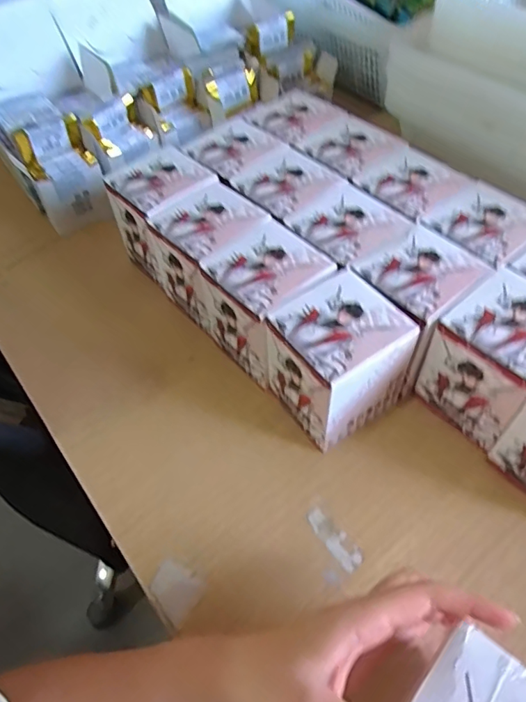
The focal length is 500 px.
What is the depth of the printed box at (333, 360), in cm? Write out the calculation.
Endpoints: (278, 399), (403, 312)
Physical size ~ 12.7 cm
Apparent size = sqrt((403 - 278)**2 + (399 - 312)**2) = 152 px
Depth = focal length * physical size / apparent size = 500 * 12.7 / 152 = 41.8 cm
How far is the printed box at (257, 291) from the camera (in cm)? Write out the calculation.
Endpoints: (289, 231), (221, 346)
Physical size ~ 12.3 cm
Apparent size = sqrt((289 - 221)**2 + (346 - 231)**2) = 134 px
Depth = focal length * physical size / apparent size = 500 * 12.3 / 134 = 45.9 cm
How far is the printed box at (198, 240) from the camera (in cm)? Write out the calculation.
Endpoints: (237, 192), (169, 299)
Physical size ~ 12.2 cm
Apparent size = sqrt((237 - 169)**2 + (299 - 192)**2) = 127 px
Depth = focal length * physical size / apparent size = 500 * 12.2 / 127 = 48.0 cm
